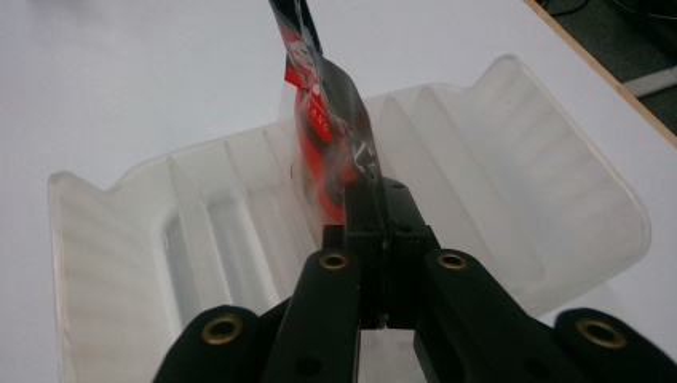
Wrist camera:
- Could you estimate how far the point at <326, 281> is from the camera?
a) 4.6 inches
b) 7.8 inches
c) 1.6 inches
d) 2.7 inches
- d)
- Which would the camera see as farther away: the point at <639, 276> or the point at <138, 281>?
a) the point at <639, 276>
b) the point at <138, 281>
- a)
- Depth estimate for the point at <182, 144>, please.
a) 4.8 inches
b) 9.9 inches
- b)
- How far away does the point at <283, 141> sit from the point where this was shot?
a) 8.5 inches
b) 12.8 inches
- a)
